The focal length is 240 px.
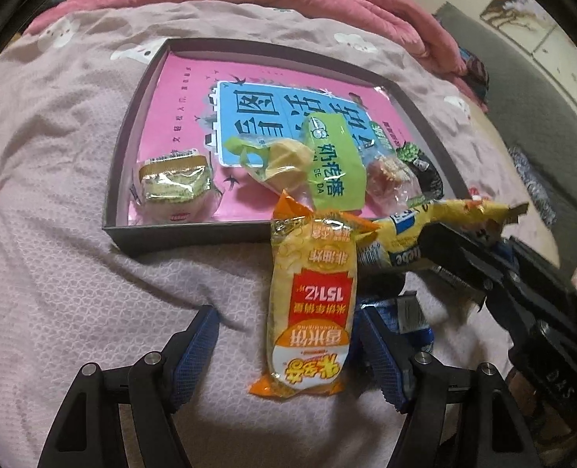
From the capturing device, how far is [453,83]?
0.855 meters

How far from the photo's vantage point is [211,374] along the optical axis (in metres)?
0.097

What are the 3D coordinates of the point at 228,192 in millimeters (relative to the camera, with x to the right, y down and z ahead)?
(-36, -25, 142)

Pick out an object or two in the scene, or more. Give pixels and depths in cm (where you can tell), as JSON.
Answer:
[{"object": "small wrapped cake", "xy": [175, 184], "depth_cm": 10.7}, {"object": "orange rice-cracker pack", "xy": [311, 307], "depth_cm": 9.5}, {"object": "dark tray", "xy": [186, 234], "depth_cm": 9.9}, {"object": "bedspread", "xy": [53, 260]}, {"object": "yellow-green candy packet", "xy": [280, 166], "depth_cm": 13.3}, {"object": "green sachet", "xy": [333, 166], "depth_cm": 15.2}]

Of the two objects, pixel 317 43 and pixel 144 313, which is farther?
pixel 317 43

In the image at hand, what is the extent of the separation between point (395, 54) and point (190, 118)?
470 mm

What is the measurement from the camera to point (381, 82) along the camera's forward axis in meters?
0.273

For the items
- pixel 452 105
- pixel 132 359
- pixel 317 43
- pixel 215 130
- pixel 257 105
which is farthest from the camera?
pixel 452 105

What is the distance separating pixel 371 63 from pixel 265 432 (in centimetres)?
44.9

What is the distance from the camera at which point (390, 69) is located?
31.0cm

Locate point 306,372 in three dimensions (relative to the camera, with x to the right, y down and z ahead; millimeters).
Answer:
(8, 61, 94)

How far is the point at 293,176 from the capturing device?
0.450ft

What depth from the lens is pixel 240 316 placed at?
11.5 centimetres

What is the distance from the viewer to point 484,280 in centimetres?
7.4

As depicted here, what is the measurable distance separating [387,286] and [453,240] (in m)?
0.064

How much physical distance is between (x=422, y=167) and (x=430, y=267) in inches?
4.79

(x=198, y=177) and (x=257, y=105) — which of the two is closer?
(x=198, y=177)

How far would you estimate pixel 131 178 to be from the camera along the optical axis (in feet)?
0.393
